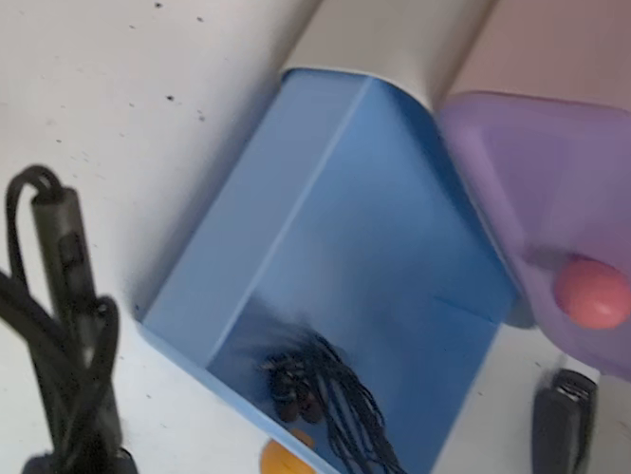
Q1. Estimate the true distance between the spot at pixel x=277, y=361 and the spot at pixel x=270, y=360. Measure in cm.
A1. 0.3

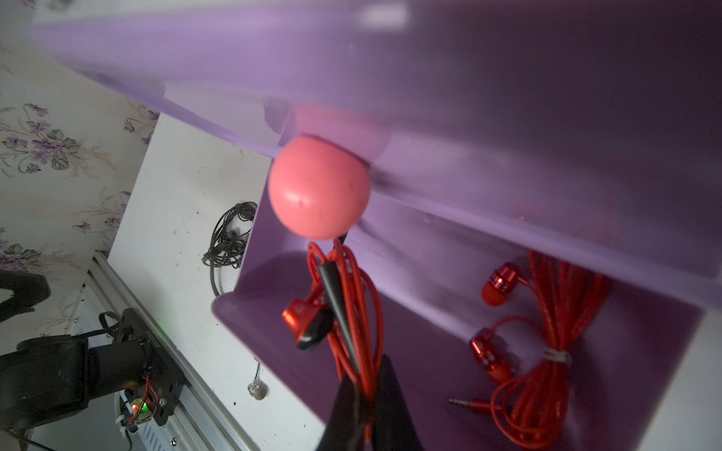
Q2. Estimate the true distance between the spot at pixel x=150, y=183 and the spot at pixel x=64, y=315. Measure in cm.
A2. 34.6

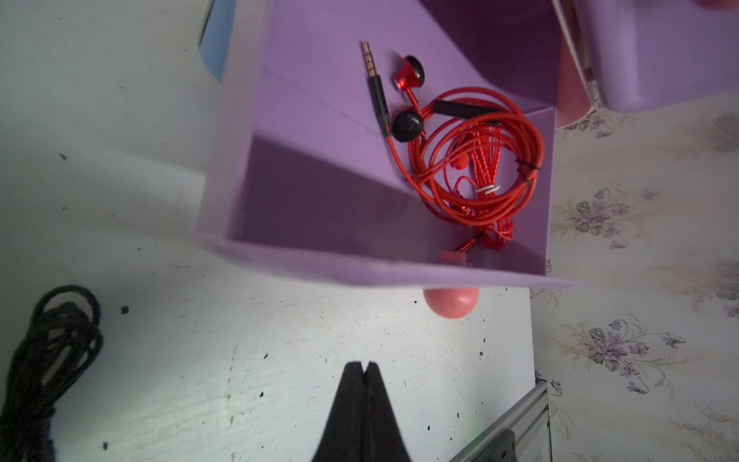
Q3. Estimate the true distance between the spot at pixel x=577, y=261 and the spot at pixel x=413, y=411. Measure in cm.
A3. 49.7

